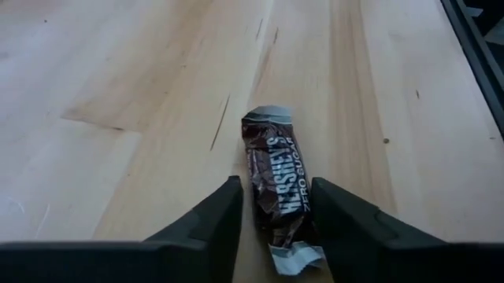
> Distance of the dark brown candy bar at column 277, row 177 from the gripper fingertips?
From the fingertips, the distance to the dark brown candy bar at column 277, row 177 comes to 1.8 cm.
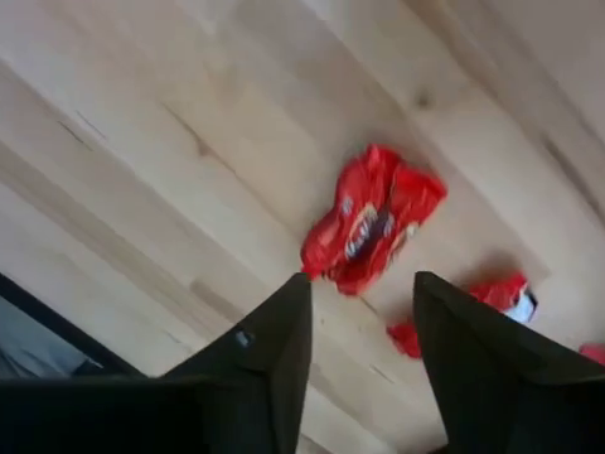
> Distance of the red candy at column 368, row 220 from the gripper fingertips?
From the fingertips, the distance to the red candy at column 368, row 220 comes to 10.6 cm.
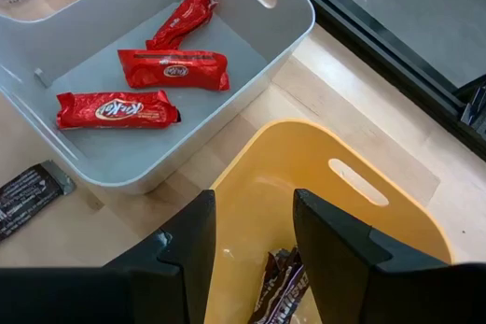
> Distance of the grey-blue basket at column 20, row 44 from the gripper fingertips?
From the fingertips, the distance to the grey-blue basket at column 20, row 44 comes to 20.2 cm.
